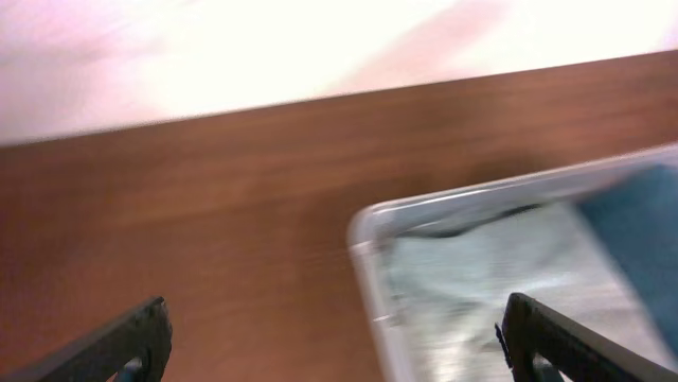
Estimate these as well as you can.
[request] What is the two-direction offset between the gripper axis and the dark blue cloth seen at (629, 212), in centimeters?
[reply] The alignment correction needed for the dark blue cloth seen at (629, 212) in the gripper's frame is 27.0 cm to the right and 8.4 cm down.
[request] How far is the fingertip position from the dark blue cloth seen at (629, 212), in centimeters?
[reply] Measured at the fingertips, my distance to the dark blue cloth seen at (629, 212) is 35.0 cm.
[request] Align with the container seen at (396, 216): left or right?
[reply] Relative to my fingers, the container seen at (396, 216) is on my right.
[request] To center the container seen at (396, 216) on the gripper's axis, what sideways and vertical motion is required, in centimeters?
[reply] The in-plane displacement from the gripper axis to the container seen at (396, 216) amounts to 4.9 cm to the right and 7.8 cm down.
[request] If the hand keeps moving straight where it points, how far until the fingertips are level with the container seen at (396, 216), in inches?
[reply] Counting only the direction the gripper points, the container seen at (396, 216) is ahead of the jaw tips by 7.4 in.
